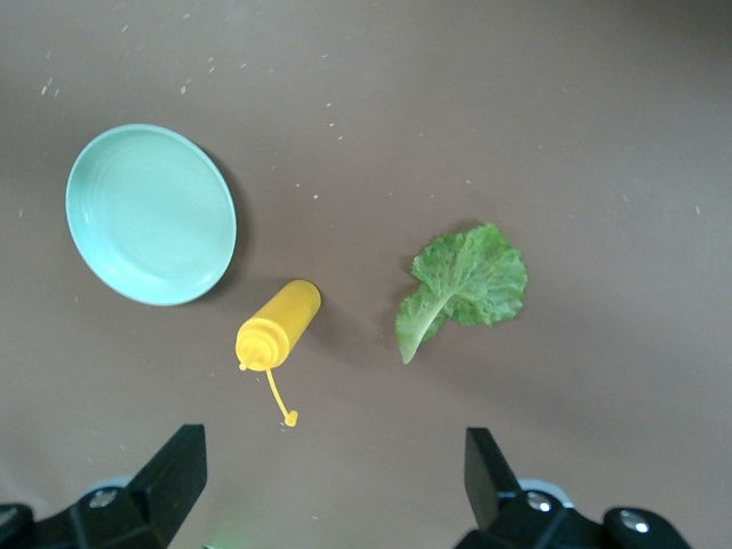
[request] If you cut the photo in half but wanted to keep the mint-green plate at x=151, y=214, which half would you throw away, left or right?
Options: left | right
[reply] right
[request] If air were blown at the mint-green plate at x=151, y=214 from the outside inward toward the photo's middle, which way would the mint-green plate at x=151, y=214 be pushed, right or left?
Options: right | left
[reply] right
